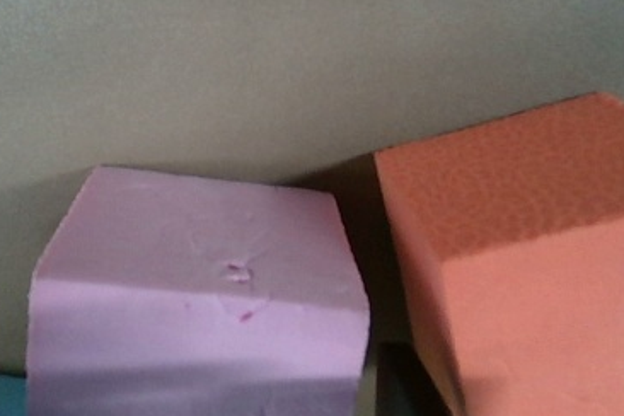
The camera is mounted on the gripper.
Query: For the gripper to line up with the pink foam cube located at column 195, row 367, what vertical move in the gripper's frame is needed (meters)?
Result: up by 0.020
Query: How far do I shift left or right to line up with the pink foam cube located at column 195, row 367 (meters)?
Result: right by 0.005
